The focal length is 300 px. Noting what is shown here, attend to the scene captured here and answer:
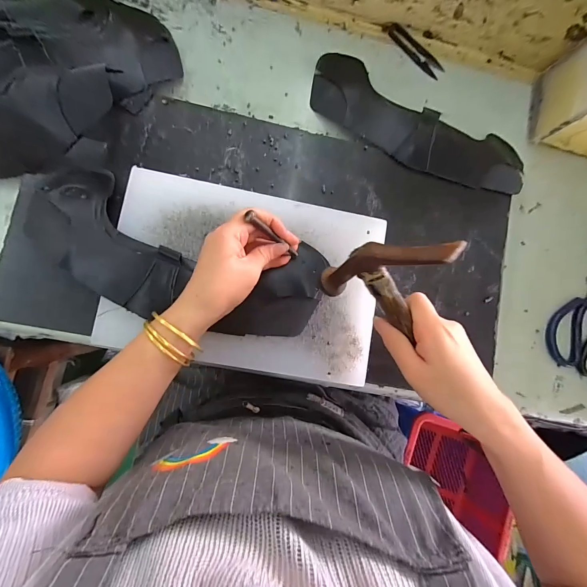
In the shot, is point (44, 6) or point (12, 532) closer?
point (12, 532)

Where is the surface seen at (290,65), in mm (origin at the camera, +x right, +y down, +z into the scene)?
(-4, -323, 426)

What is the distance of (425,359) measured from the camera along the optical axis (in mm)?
243

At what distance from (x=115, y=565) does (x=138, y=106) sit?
43.4 cm

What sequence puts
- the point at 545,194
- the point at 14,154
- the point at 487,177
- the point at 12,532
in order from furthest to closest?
the point at 545,194 → the point at 487,177 → the point at 14,154 → the point at 12,532

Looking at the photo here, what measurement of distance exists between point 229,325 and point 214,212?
5.01 inches

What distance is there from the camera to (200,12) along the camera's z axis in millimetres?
420

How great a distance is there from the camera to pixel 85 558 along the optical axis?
15.9 centimetres

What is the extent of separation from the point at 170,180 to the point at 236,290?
164mm

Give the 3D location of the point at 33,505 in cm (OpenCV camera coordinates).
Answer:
(-18.1, 14.8, 21.0)

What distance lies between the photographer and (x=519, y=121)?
0.459 metres

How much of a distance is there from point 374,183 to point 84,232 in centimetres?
34.0

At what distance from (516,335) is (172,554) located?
1.532ft

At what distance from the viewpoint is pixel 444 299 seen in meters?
0.385

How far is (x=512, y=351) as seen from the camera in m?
0.419

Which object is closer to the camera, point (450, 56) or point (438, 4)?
point (438, 4)

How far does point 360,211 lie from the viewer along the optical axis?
38.4 cm

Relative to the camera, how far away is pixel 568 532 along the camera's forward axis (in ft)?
0.761

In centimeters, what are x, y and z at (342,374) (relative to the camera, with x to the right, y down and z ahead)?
(5.4, 9.1, 33.6)

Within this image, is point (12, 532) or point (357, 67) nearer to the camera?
point (12, 532)

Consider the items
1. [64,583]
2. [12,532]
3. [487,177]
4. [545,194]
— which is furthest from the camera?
[545,194]

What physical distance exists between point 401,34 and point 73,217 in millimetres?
519

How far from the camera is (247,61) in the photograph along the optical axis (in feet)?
1.388
